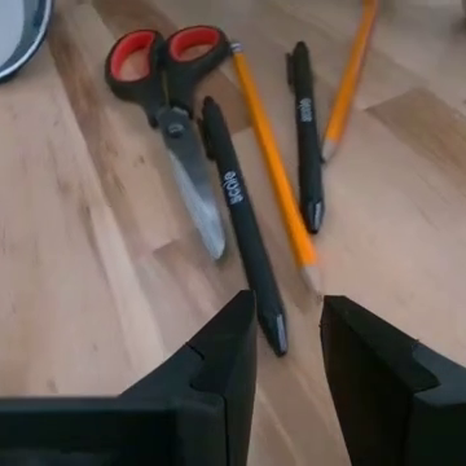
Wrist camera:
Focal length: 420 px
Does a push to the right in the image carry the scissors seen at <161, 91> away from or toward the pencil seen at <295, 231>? toward
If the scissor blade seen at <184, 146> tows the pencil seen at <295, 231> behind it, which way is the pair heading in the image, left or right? left
